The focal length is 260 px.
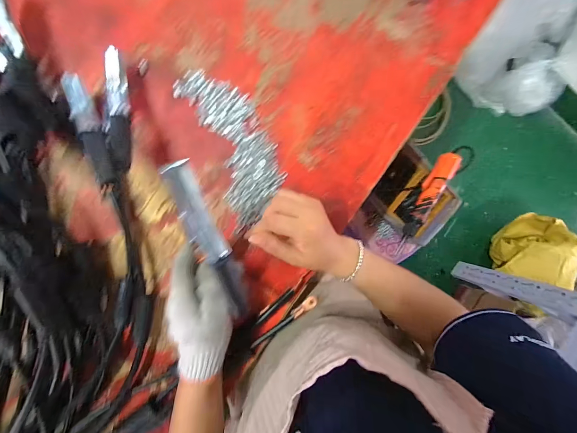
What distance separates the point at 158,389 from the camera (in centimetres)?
35.6

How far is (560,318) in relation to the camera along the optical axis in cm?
90.9

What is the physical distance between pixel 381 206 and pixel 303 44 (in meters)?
0.458

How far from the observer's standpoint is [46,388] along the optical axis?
0.304 meters

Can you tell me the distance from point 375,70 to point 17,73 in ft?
1.407

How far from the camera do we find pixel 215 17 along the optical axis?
348 millimetres

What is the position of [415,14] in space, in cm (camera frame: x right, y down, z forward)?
(18.6, -29.4, 38.6)

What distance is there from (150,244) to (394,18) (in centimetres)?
46.5

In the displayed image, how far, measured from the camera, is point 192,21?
34.6 centimetres

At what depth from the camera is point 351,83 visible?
375mm

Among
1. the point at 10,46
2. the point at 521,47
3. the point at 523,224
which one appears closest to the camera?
the point at 10,46

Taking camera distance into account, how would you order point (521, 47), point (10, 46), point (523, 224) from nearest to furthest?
point (10, 46) → point (521, 47) → point (523, 224)

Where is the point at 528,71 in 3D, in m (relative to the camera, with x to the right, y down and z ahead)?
(1.087, -0.658, 1.201)

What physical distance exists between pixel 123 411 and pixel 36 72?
0.429 m

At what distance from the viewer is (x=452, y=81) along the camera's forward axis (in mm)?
1419

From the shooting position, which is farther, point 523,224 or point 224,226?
point 523,224

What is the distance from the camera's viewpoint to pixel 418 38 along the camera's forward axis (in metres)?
0.392

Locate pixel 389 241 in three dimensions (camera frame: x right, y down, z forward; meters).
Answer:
(0.278, 0.068, 0.729)

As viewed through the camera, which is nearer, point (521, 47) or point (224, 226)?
point (224, 226)

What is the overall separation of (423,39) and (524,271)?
1.305 m

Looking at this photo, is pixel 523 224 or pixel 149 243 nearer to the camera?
pixel 149 243

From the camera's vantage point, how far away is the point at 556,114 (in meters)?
1.402

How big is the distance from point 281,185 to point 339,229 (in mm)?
104
